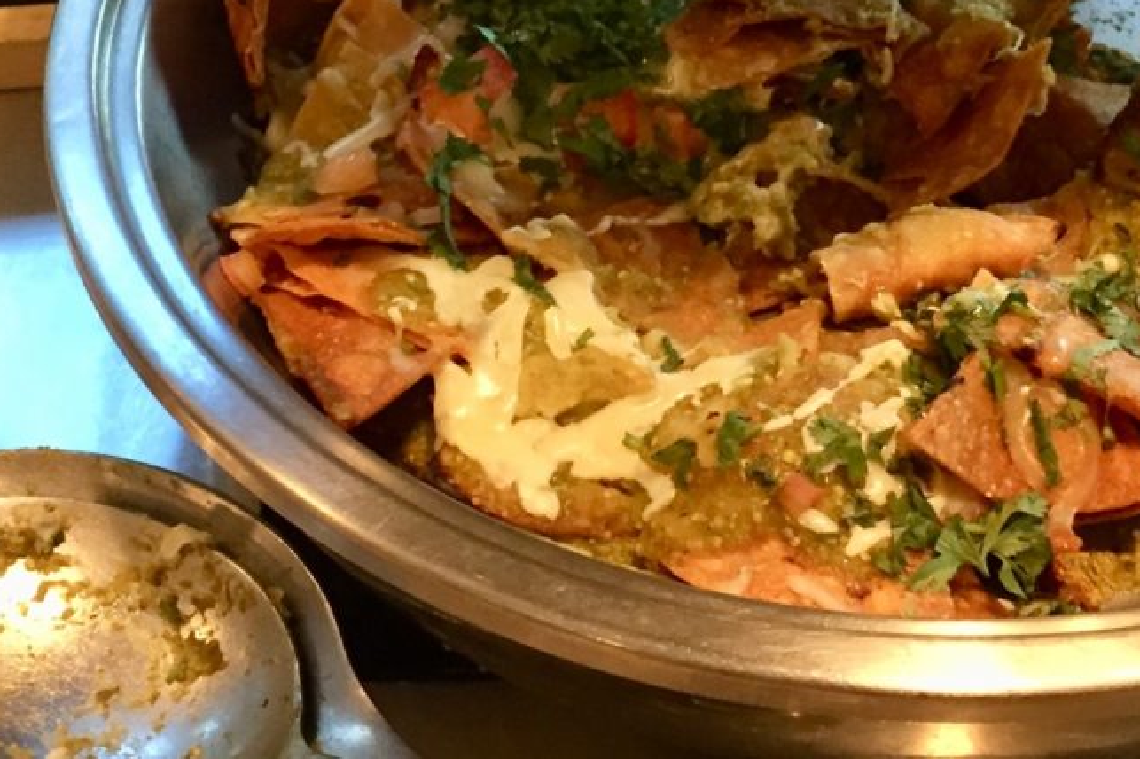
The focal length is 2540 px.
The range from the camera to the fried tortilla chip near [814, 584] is 581 mm.
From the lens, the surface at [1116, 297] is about 649 mm away.
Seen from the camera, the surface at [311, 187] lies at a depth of 655 mm.
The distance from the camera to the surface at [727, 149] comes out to 691 mm.
